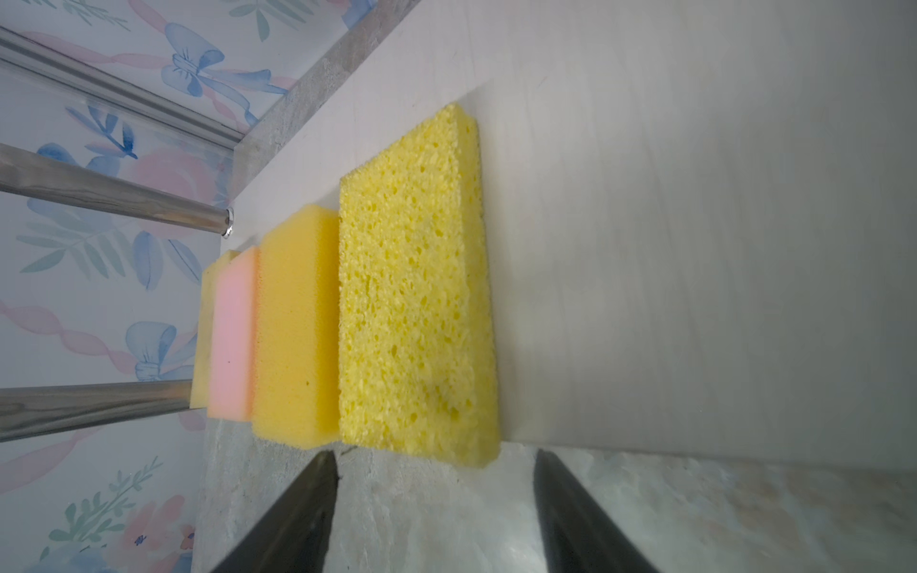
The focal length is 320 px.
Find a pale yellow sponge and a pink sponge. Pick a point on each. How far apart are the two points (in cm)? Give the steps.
Pale yellow sponge: at (418, 365), depth ≈ 12.0 cm
Pink sponge: at (237, 281), depth ≈ 21.3 cm
Difference in the image plane ≈ 12.8 cm
Depth difference = 21.3 - 12.0 = 9.3 cm
Straight-line distance = √(difference in the image plane² + depth difference²) = √(12.8² + 9.3²) = 15.8 cm
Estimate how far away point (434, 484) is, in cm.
20.6
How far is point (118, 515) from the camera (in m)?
0.47
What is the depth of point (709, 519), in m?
0.12
